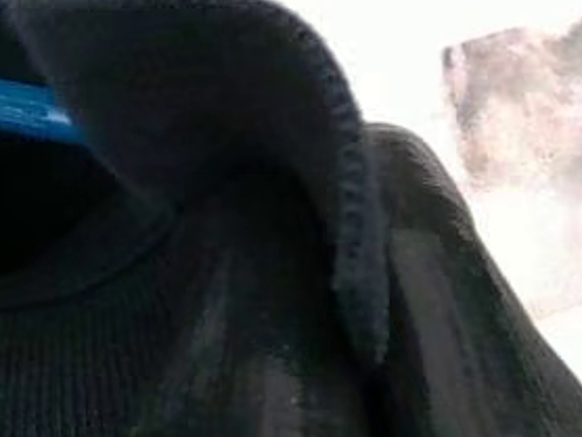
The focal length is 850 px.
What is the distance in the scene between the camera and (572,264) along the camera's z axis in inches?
34.79

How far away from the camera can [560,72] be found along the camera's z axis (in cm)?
96.7

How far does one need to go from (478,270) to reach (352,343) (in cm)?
1.3

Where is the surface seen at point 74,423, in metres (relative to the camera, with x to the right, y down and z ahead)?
(-0.022, 0.021, 0.084)

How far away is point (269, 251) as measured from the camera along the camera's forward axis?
0.217ft

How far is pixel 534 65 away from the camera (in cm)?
96.7

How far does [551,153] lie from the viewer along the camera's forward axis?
3.045 feet

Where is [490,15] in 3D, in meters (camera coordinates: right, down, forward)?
(0.224, -0.232, 0.987)

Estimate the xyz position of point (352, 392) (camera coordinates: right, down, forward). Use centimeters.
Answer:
(0.4, 1.2, 5.9)

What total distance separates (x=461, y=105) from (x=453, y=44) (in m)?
0.078

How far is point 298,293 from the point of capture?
6.3cm

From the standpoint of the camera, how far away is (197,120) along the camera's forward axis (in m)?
0.080

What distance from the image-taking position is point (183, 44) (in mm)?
74

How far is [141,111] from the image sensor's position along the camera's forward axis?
0.083m

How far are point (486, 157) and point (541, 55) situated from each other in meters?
0.150
